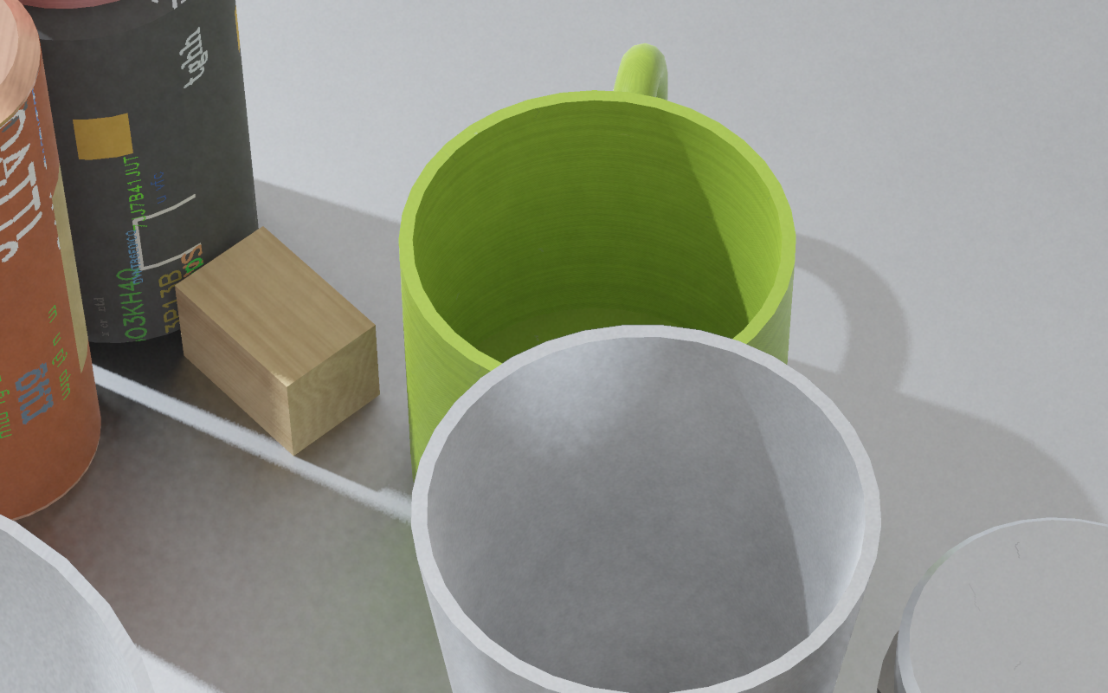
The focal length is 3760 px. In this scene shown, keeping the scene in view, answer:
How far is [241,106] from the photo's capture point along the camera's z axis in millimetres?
856

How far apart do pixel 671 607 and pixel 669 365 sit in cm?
7.2

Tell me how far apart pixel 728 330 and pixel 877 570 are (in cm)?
6.8

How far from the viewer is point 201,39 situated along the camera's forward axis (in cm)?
81.8

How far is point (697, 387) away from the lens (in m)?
0.749

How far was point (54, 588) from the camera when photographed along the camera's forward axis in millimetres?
769

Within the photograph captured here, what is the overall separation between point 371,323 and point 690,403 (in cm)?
12.6

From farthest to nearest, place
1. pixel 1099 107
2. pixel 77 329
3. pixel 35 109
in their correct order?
1. pixel 1099 107
2. pixel 77 329
3. pixel 35 109

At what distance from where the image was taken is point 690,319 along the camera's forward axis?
34.61 inches

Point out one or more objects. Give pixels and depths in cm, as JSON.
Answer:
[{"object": "block", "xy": [278, 340], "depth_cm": 85.3}]

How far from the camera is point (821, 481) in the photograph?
0.739 meters

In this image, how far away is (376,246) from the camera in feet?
2.966

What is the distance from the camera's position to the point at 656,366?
746 millimetres

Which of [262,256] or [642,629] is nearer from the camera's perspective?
[642,629]

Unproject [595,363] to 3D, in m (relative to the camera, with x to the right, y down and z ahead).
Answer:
(0.008, 0.003, 0.744)

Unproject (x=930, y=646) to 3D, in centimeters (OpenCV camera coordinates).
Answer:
(7.0, 5.6, 69.8)

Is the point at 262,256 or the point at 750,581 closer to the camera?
the point at 750,581

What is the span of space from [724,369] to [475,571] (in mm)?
66
